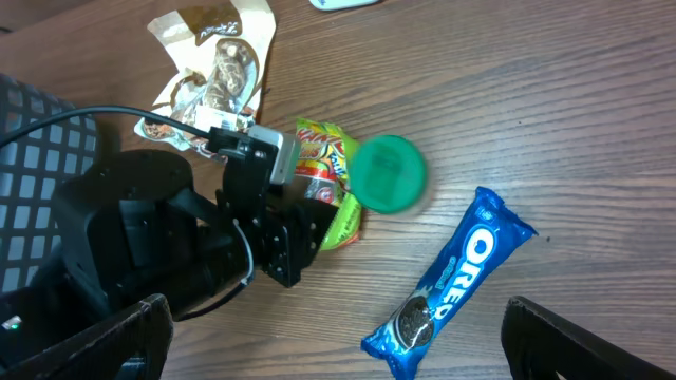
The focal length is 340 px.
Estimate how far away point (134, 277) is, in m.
0.198
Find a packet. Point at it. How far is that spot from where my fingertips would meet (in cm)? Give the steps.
Where the fingertips would meet: at (334, 313), depth ≈ 9.5 cm
Packet: at (491, 231), depth ≈ 28.9 cm
Forward = object depth - fingertip depth = 28.9 - 9.5 = 19.4 cm
Right of the fingertips ≈ 13.3 cm
Down from the fingertips ≈ 0.2 cm
Distance = √(forward² + right² + down²) = √(19.4² + 13.3² + 0.2²) = 23.5 cm
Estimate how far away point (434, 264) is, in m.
0.323
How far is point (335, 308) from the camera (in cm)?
37.1
